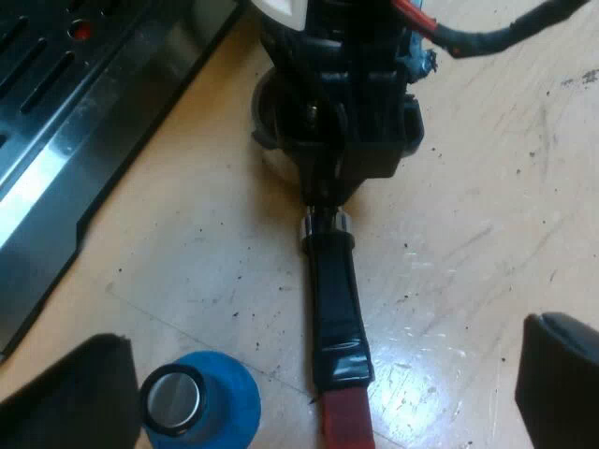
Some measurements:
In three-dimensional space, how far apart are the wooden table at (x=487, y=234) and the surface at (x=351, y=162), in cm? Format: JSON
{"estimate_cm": 12.0}
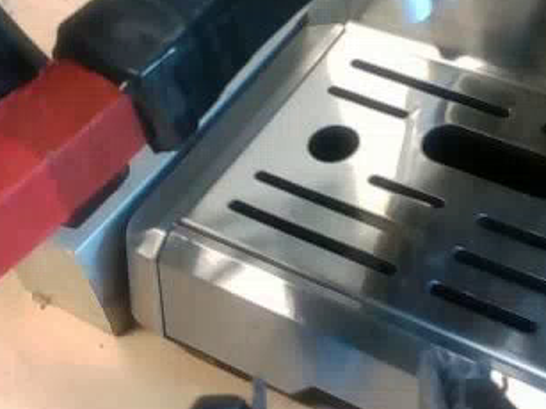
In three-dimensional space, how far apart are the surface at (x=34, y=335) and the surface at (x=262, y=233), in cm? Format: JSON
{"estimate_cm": 11.5}
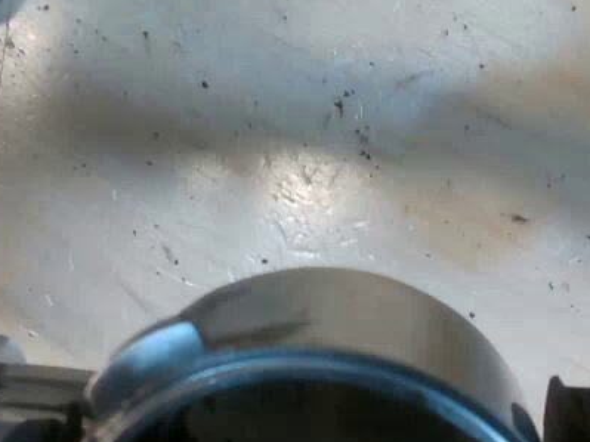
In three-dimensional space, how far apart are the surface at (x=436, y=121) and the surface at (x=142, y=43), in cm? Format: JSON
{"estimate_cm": 8.0}
